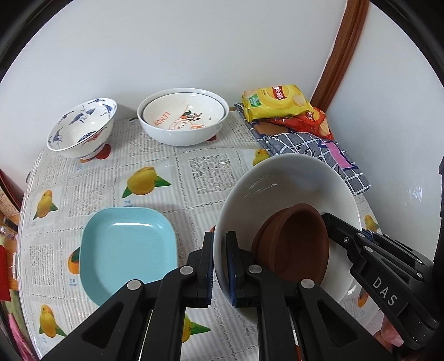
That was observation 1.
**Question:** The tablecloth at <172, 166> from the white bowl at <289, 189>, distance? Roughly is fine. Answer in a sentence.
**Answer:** The white bowl at <289, 189> lies at a distance from the tablecloth at <172, 166> of about 227 mm.

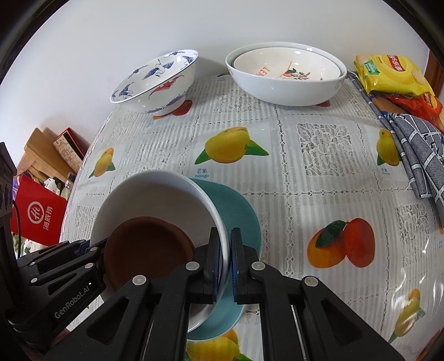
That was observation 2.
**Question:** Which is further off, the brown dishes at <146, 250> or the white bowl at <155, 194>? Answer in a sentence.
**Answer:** From the camera's viewpoint, the farther of the brown dishes at <146, 250> and the white bowl at <155, 194> is the white bowl.

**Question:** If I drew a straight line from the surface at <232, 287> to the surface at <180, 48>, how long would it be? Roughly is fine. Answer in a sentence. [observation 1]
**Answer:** Measured point to point, the surface at <232, 287> and the surface at <180, 48> are 452 mm apart.

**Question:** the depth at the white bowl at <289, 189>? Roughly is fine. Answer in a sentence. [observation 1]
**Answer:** Seen from the camera, the white bowl at <289, 189> lies at a depth of 132 mm.

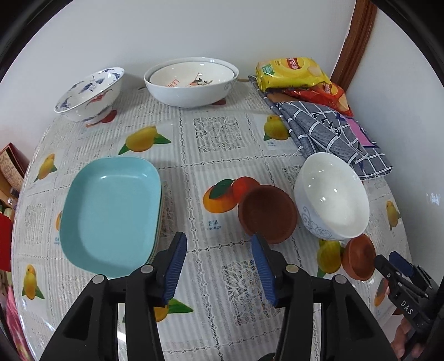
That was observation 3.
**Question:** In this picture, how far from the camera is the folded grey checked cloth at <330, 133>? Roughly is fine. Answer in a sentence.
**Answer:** The folded grey checked cloth at <330, 133> sits 218 mm from the camera.

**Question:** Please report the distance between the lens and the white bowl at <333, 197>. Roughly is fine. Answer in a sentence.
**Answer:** The camera sees the white bowl at <333, 197> at a depth of 220 mm.

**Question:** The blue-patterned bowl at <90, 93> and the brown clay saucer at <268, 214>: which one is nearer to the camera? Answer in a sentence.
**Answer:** Out of the blue-patterned bowl at <90, 93> and the brown clay saucer at <268, 214>, closest to the camera is the brown clay saucer.

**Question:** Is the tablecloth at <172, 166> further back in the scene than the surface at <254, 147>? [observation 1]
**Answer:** no

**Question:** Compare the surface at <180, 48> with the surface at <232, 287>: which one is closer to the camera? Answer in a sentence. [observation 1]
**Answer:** Comparing how far the surface at <180, 48> and the surface at <232, 287> are from the camera, the nearer is the surface at <232, 287>.

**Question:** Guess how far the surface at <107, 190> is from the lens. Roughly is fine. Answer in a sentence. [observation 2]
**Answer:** The estimated depth of the surface at <107, 190> from the camera is 231 mm.

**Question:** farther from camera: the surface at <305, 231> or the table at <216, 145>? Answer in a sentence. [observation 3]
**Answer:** Given the surface at <305, 231> and the table at <216, 145>, the farther one from the lens is the table at <216, 145>.

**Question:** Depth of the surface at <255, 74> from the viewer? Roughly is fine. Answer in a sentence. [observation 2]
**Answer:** The range from the camera to the surface at <255, 74> is 259 mm.

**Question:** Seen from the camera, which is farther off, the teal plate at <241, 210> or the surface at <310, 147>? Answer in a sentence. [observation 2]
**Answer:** Comparing how far the teal plate at <241, 210> and the surface at <310, 147> are from the camera, the farther is the surface at <310, 147>.

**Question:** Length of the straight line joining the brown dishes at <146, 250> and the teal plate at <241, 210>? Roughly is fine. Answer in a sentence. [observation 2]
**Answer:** Measured in 3D, the distance from the brown dishes at <146, 250> to the teal plate at <241, 210> is 78 mm.

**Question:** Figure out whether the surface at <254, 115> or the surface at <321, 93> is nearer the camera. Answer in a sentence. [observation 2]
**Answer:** Measured from the camera, the closer of the surface at <321, 93> and the surface at <254, 115> is the surface at <321, 93>.

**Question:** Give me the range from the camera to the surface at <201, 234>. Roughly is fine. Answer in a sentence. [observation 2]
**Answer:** Along the camera's viewing axis, the surface at <201, 234> is 127 mm out.

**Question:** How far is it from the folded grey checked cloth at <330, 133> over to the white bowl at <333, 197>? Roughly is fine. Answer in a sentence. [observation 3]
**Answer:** The segment joining the folded grey checked cloth at <330, 133> and the white bowl at <333, 197> has a length of 101 mm.

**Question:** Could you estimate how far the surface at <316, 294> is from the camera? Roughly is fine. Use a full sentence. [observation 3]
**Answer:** The distance between the camera and the surface at <316, 294> comes out to 62 mm.

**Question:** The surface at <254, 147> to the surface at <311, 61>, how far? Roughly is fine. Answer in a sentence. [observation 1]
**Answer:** The segment joining the surface at <254, 147> and the surface at <311, 61> has a length of 414 mm.

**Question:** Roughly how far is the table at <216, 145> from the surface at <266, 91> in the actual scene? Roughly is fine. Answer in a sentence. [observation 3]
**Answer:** The 3D distance between the table at <216, 145> and the surface at <266, 91> comes to 233 mm.

